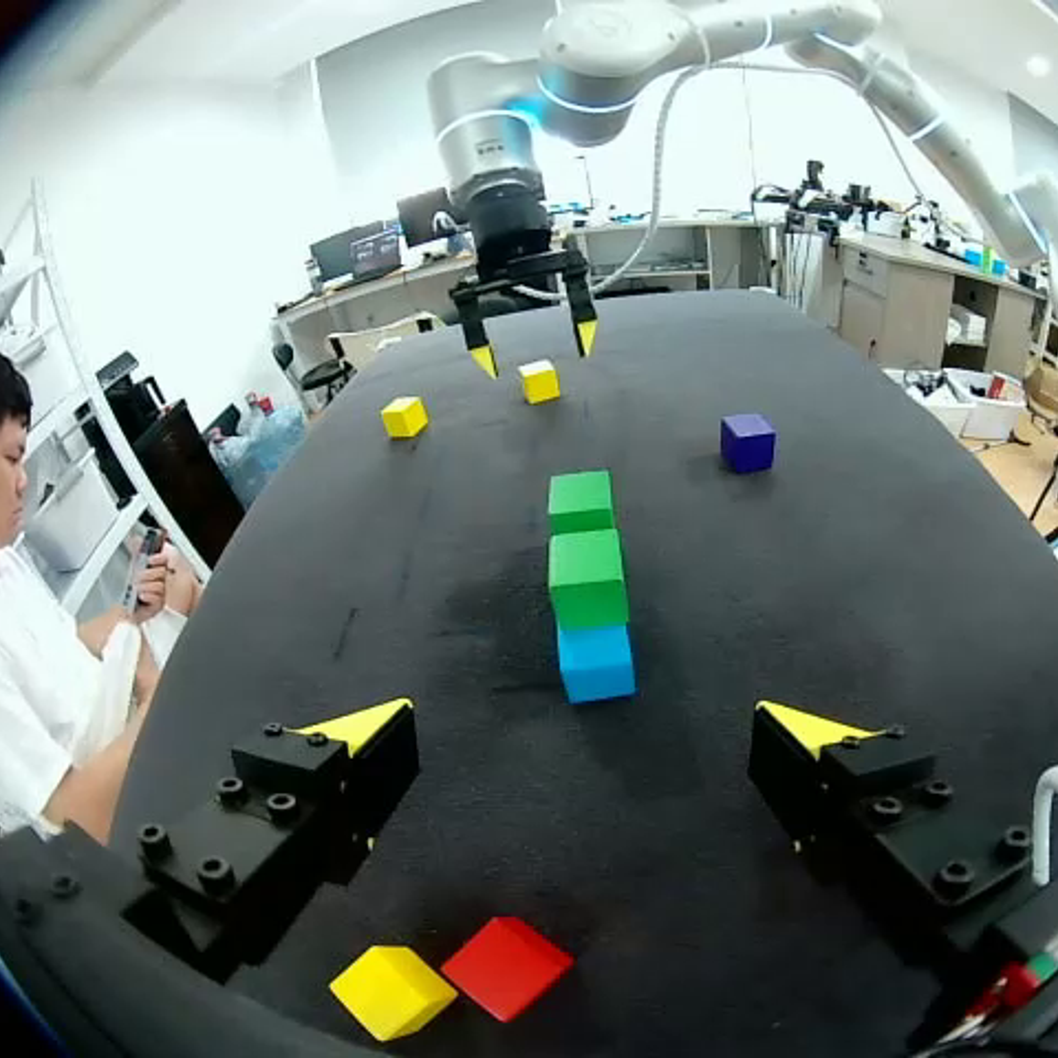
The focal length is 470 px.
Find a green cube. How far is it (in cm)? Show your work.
Position in the image: (587, 594)
Edge pixels: (580, 531), (592, 628)
Apparent span = √((592 - 580)² + (628 - 531)²) = 98 px
Real span ≈ 4.2 cm
Distance = focal length · real span / apparent span = 470 · 4.2 / 98 = 20.1 cm
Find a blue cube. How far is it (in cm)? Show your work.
Position in the image: (596, 660)
Edge pixels: (560, 666), (632, 656)
Apparent span = √((632 - 560)² + (666 - 656)²) = 73 px
Real span ≈ 3.0 cm
Distance = focal length · real span / apparent span = 470 · 3.0 / 73 = 19.3 cm
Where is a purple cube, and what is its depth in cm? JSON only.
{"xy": [748, 439], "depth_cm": 29.7}
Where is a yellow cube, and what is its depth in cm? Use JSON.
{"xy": [406, 417], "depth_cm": 41.6}
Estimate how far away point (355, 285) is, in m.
2.124
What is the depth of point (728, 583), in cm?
24.6
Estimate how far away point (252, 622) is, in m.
0.270
